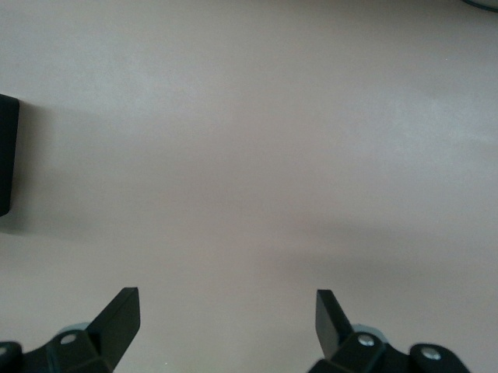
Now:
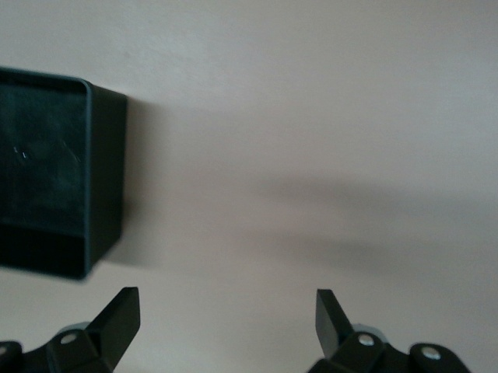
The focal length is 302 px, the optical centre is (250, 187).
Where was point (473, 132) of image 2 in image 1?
[268, 128]
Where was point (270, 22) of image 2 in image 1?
[123, 48]
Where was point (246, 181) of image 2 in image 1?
[111, 163]
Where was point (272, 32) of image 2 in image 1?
[125, 55]
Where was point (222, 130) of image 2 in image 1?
[92, 124]
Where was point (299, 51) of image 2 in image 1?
[145, 69]
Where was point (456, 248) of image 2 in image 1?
[266, 212]
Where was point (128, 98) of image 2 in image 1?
[20, 101]
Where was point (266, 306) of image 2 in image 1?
[131, 262]
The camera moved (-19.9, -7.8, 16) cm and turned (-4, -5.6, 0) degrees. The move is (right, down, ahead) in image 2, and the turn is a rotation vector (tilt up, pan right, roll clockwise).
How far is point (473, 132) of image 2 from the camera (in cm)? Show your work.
Same point in image 1: (268, 128)
Lens distortion: small
Without the rotation = (268, 128) rotated by (4, 5.6, 0) degrees = (298, 105)
Shift in x = 298 - 473 = -175 px
Pixels from centre = 298 - 250 = 48 px
Depth = (focal length · move right - pixels from centre · move ahead) / shift = (302 · (-19.9) - 48 · 16) / (-175) = (-6009.8 - 768) / (-175) = -6777.8 / (-175) = 38.7 cm
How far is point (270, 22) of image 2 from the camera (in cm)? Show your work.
Same point in image 1: (123, 48)
Lens distortion: small
Without the rotation = (123, 48) rotated by (4, 5.6, 0) degrees = (153, 27)
Shift in x = 153 - 270 = -117 px
Pixels from centre = 153 - 250 = -97 px
Depth = (focal length · move right - pixels from centre · move ahead) / shift = (302 · (-19.9) - (-97) · 16) / (-117) = (-6009.8 - (-1552)) / (-117) = -4457.8 / (-117) = 38.1 cm
